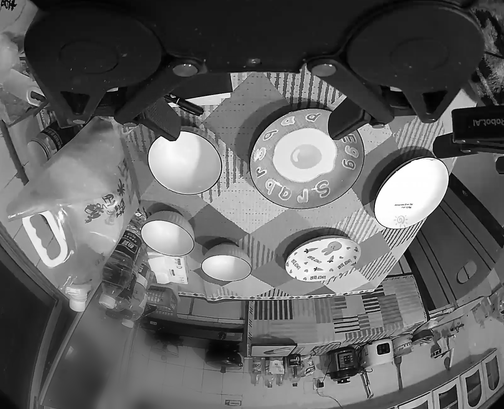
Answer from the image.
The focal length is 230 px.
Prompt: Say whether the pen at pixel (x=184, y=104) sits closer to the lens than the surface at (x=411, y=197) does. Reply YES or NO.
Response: YES.

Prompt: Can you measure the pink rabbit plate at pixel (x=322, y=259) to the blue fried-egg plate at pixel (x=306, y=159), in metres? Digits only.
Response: 0.320

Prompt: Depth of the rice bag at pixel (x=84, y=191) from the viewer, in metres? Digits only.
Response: 0.279

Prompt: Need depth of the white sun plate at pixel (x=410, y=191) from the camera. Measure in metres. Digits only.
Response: 0.453

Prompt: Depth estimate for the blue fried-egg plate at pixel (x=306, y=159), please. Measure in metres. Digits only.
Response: 0.406

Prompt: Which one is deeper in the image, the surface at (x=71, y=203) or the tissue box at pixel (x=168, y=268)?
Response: tissue box at pixel (x=168, y=268)

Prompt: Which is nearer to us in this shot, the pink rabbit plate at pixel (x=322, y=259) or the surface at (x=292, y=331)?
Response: pink rabbit plate at pixel (x=322, y=259)

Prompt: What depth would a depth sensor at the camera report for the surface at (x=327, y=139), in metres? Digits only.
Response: 0.381

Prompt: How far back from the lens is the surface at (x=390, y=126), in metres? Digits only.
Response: 0.367

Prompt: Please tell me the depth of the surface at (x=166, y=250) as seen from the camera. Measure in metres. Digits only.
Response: 0.499

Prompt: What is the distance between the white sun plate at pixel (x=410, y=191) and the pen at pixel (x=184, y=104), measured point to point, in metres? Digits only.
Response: 0.498

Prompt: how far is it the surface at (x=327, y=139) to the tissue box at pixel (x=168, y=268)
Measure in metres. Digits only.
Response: 0.476

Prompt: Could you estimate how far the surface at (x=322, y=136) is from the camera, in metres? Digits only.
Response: 0.377

